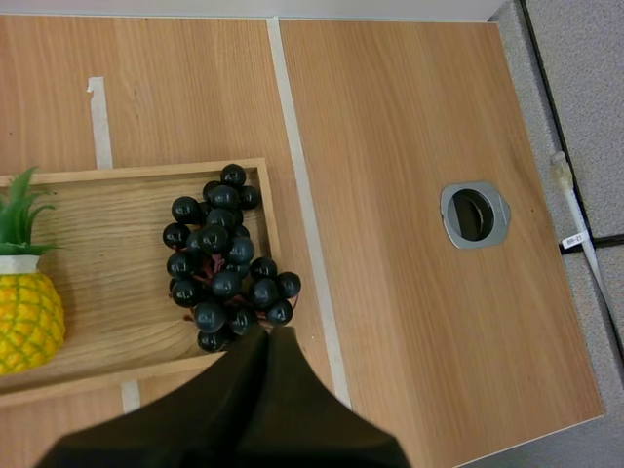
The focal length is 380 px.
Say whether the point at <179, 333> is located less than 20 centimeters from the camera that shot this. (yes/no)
no
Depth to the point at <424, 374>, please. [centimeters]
That's 35.0 centimeters.
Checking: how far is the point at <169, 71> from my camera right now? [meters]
That's 0.341 meters.
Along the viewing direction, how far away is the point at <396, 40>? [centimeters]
The point at <396, 40> sits about 40.8 centimeters away.
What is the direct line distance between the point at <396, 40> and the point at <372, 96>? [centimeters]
~7.7 centimeters
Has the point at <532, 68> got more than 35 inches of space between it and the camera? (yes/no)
no
